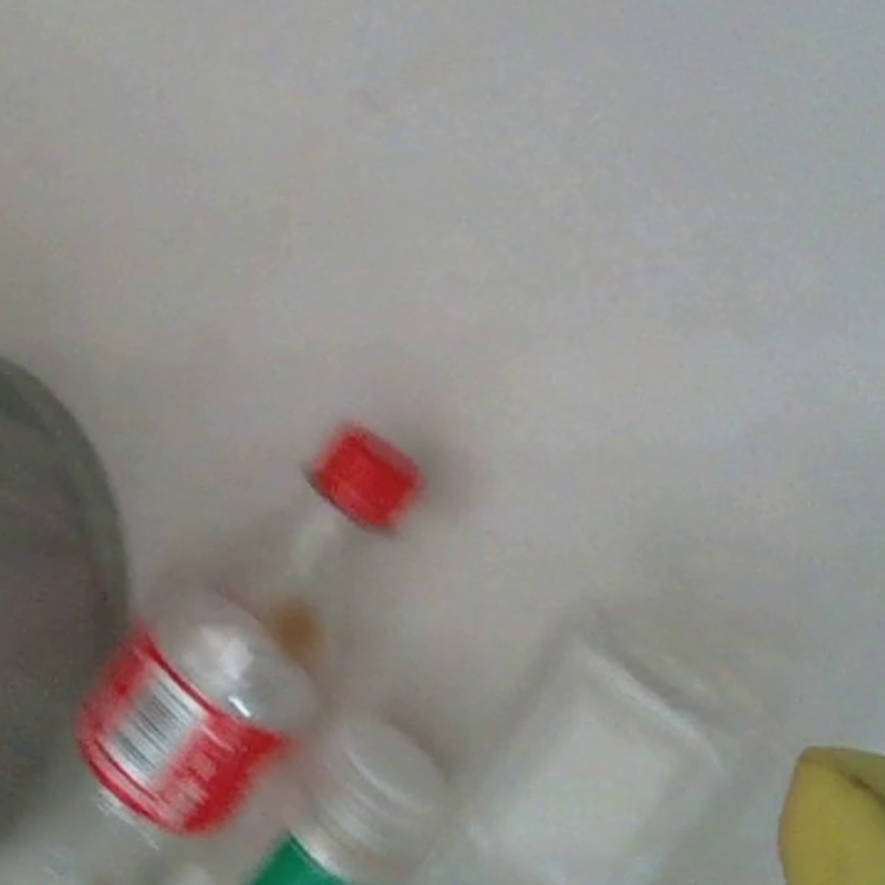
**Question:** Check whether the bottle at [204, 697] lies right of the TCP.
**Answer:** No

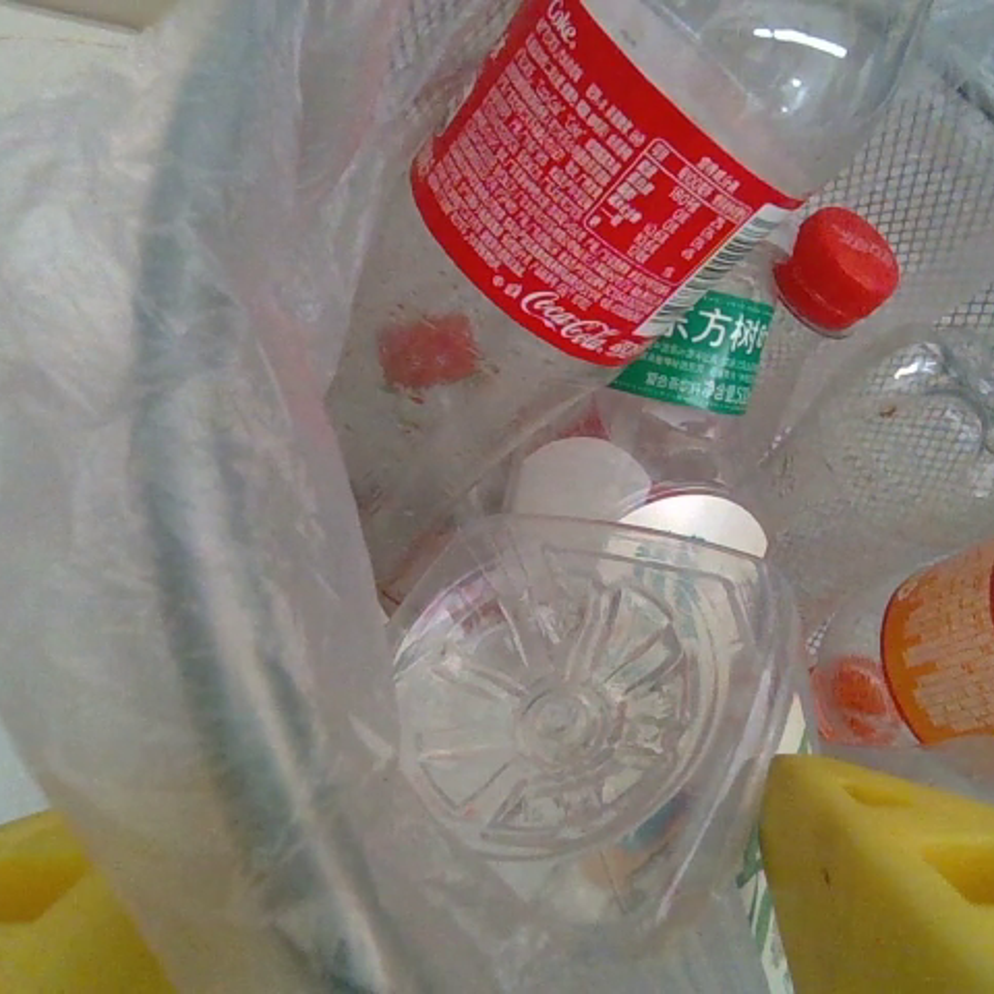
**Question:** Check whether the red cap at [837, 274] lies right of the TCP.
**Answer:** Yes

